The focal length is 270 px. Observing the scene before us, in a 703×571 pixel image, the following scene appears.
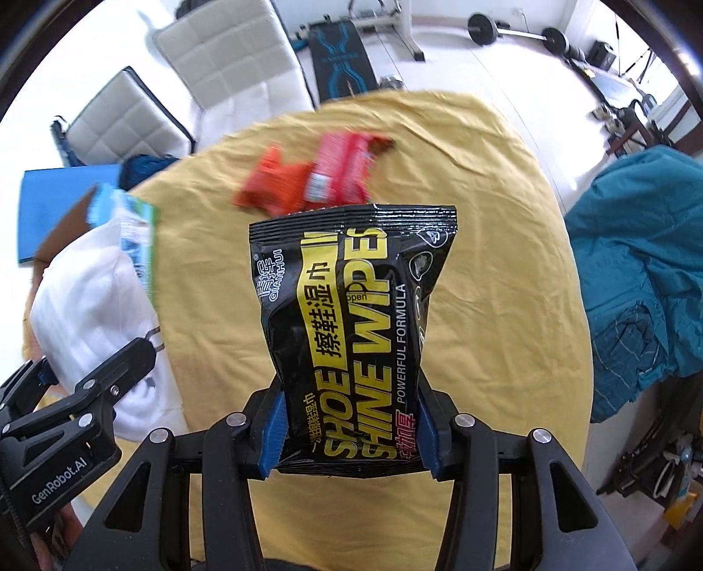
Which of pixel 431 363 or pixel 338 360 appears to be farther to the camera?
pixel 431 363

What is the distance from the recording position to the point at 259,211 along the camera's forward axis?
0.272 meters

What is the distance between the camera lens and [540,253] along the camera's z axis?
0.218 meters

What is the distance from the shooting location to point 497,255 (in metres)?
0.227

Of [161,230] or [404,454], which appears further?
[161,230]

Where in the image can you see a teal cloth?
(637,281)

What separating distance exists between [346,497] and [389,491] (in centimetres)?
4.6

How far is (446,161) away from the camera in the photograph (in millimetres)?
246

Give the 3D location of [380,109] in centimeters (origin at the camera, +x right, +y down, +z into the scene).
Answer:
(3.9, -22.8, 26.8)

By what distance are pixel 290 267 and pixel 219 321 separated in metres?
0.222

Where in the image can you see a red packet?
(343,167)

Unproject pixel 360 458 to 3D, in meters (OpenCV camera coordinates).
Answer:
(0.005, 0.064, 0.095)

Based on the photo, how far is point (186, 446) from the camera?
6.5cm

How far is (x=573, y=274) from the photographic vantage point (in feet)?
0.703

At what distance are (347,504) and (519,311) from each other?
261mm

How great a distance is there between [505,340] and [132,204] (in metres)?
0.444

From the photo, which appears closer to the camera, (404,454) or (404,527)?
(404,454)

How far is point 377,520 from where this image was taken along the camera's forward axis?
0.711ft

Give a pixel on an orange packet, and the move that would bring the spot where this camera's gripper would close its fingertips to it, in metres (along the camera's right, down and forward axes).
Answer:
(273, 185), offset (-0.075, -0.147, 0.114)

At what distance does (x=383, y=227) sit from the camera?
8.3 cm
